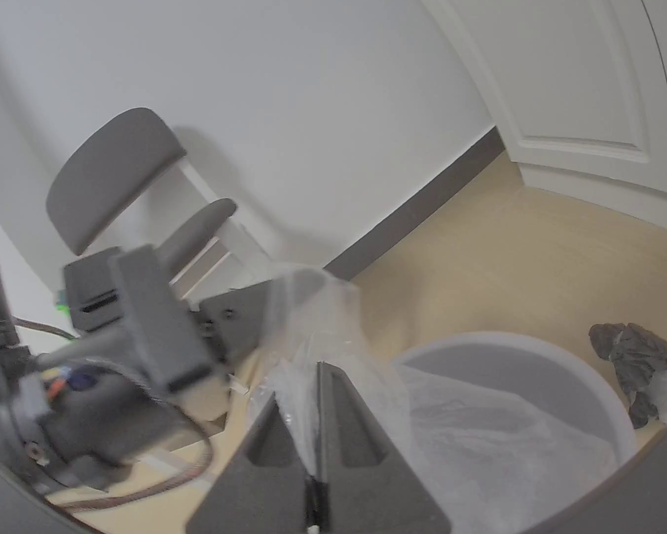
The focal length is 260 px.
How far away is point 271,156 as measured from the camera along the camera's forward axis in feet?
2.07

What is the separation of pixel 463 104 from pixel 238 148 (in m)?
0.69

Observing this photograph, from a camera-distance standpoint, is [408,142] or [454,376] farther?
[408,142]

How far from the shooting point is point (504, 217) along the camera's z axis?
1.863 feet

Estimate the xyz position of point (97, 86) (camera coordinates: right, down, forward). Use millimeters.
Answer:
(-673, -498, 432)

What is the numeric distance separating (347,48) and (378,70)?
0.10 metres

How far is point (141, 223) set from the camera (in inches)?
24.30

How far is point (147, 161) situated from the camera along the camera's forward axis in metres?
0.46

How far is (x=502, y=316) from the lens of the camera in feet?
1.38

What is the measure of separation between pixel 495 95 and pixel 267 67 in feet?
1.82

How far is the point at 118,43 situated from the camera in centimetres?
39.4

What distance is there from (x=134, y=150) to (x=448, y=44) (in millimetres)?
921

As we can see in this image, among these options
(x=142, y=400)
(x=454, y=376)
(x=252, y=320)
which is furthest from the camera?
(x=454, y=376)

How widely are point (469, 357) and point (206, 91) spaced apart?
0.76 metres

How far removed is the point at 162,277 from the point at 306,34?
2.450ft

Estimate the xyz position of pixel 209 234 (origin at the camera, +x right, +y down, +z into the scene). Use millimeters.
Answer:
(-123, -31, 236)

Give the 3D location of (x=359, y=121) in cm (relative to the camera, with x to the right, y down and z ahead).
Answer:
(7.9, -39.4, 63.2)

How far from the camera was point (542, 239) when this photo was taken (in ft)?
1.49

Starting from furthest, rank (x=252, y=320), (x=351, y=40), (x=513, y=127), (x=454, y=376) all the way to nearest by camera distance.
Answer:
(x=351, y=40) → (x=513, y=127) → (x=454, y=376) → (x=252, y=320)

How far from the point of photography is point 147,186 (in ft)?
1.59

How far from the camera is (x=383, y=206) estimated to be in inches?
29.41

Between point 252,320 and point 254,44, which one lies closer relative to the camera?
point 252,320

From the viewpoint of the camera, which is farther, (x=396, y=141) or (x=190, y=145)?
(x=396, y=141)
